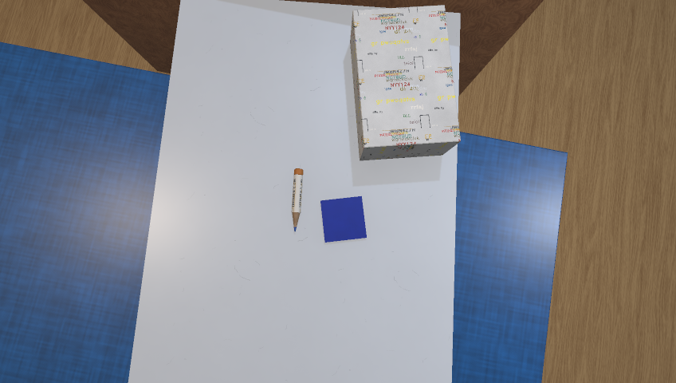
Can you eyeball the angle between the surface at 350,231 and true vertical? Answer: 90°.
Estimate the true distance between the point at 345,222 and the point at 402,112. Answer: 0.161 m.
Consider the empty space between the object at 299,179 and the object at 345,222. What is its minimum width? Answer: 0.026 m.
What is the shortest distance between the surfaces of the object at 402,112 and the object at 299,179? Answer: 0.080 m.
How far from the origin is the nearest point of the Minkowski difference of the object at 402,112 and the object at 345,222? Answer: 0.050 m.
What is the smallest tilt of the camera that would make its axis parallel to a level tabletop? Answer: 82°.
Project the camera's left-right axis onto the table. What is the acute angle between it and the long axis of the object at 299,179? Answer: 87°.
